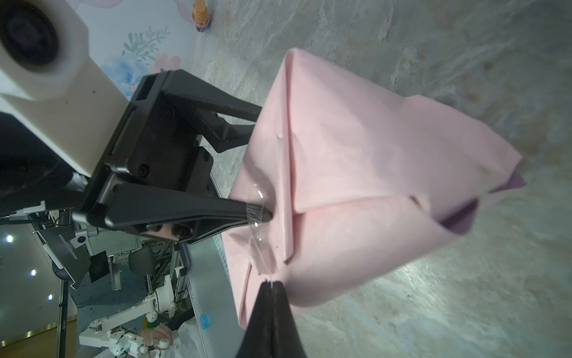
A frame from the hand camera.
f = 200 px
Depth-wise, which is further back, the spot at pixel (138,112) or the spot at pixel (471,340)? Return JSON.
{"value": "spot at pixel (471,340)"}

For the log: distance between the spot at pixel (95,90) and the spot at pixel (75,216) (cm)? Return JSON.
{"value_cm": 6.4}

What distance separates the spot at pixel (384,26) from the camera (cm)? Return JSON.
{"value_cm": 17.3}

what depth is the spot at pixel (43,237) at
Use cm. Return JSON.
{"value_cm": 56.7}

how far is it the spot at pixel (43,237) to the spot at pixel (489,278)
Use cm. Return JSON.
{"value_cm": 91.2}

